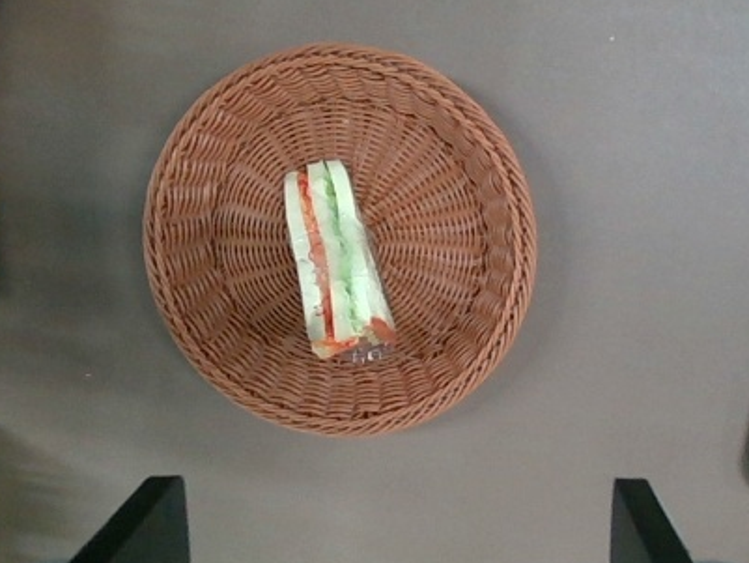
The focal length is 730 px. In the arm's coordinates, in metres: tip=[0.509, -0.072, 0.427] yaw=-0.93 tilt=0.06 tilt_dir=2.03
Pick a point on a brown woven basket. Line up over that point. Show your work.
Brown woven basket: pixel (436, 171)
Going straight down, the gripper lands at: (470, 241)
Error right in the picture ~ -0.026 m
Error up in the picture ~ 0.056 m
Picture right, in the arm's axes = (cos(yaw), sin(yaw)) = (cos(-0.93), sin(-0.93)) = (0.598, -0.802)
Picture up, in the arm's axes = (-sin(yaw), cos(yaw)) = (0.802, 0.598)
Move = error right * picture right + error up * picture up = -0.026 * (0.598, -0.802) + 0.056 * (0.802, 0.598) = (0.029, 0.054) m
New position = tip + move = (0.509, -0.072) + (0.029, 0.054) = (0.538, -0.018) m
Distance to move = sqrt(0.029**2 + 0.054**2) = 0.061 m
Lined up to begin with (within 0.02 m)? 0.061 >= 0.02, so no
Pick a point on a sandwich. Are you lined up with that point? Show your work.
Sandwich: pixel (348, 317)
Going straight down, the gripper lands at: (470, 241)
Error right in the picture ~ -0.078 m
Error up in the picture ~ -0.036 m
Picture right, in the arm's axes = (cos(yaw), sin(yaw)) = (cos(-0.93), sin(-0.93)) = (0.598, -0.802)
Picture up, in the arm's axes = (-sin(yaw), cos(yaw)) = (0.802, 0.598)
Move = error right * picture right + error up * picture up = -0.078 * (0.598, -0.802) + (-0.036) * (0.802, 0.598) = (-0.076, 0.041) m
New position = tip + move = (0.509, -0.072) + (-0.076, 0.041) = (0.433, -0.031) m
Distance to move = sqrt((-0.076)**2 + 0.041**2) = 0.086 m
Lined up (within 0.02 m)? 0.086 >= 0.02, so no
